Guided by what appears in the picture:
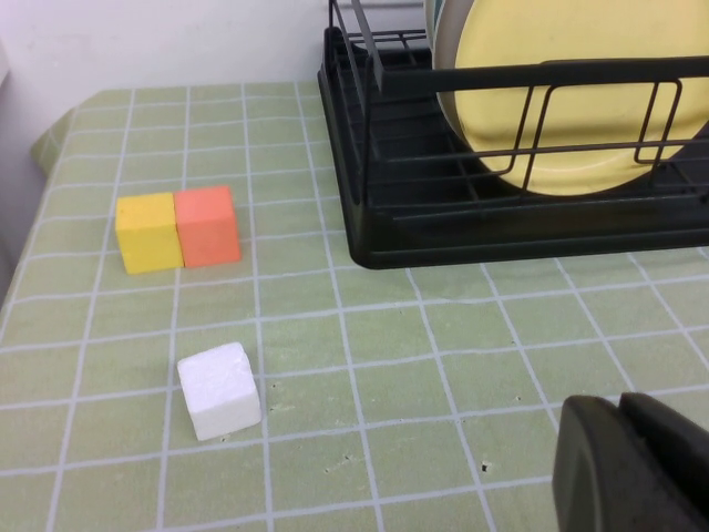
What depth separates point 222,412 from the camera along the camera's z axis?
13.71 inches

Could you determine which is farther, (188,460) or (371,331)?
(371,331)

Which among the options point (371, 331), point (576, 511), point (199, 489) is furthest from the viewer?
point (371, 331)

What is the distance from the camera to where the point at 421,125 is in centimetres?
59.3

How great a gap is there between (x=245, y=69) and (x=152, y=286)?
326mm

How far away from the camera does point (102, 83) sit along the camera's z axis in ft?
2.212

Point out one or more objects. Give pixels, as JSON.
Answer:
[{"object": "plate", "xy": [576, 89]}]

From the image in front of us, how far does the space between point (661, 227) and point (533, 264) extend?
94 mm

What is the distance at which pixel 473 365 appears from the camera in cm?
39.6

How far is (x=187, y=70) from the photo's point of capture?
682 mm

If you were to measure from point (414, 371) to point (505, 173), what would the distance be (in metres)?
0.177

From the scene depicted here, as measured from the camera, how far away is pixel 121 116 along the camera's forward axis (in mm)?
644

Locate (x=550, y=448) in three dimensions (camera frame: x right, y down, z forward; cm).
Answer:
(10.4, 9.0, 35.2)

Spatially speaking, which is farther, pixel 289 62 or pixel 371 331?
pixel 289 62

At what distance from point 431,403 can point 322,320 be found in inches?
3.61

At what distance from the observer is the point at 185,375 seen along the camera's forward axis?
1.170 ft

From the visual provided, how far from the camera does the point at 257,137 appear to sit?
613 mm

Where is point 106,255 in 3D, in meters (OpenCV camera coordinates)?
(-0.174, -0.014, 0.479)
